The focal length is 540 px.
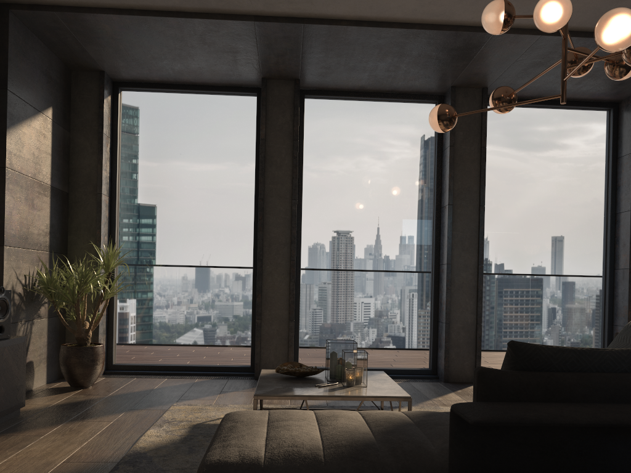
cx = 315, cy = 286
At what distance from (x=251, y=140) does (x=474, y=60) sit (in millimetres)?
2307

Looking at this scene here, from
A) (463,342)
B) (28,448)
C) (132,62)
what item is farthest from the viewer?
(463,342)

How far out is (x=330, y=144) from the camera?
5.75m

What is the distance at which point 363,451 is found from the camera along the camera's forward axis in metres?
1.99

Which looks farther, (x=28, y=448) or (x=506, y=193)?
(x=506, y=193)

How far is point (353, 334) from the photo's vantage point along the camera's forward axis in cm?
577

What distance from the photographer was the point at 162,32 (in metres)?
4.47

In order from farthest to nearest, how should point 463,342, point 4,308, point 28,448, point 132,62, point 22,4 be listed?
point 463,342 > point 132,62 > point 22,4 > point 4,308 > point 28,448

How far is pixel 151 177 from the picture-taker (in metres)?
5.65

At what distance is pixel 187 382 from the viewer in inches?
204

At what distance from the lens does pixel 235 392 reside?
4.80 meters

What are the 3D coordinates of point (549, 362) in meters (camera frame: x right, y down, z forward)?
(0.83, 0.27, 1.94)

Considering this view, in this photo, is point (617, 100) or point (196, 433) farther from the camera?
point (617, 100)

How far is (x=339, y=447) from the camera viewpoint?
2.01 m

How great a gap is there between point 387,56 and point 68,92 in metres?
3.08

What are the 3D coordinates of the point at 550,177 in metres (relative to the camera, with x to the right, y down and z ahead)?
(2.54, -1.18, 5.87)

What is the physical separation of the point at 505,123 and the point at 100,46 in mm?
4090

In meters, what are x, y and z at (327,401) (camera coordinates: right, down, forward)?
(0.10, 0.95, 4.48)

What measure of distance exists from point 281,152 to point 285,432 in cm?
383

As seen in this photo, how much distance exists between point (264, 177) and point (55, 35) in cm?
215

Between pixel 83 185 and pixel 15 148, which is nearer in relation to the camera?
pixel 15 148

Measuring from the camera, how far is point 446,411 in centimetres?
415

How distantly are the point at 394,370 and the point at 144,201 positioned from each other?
124 inches
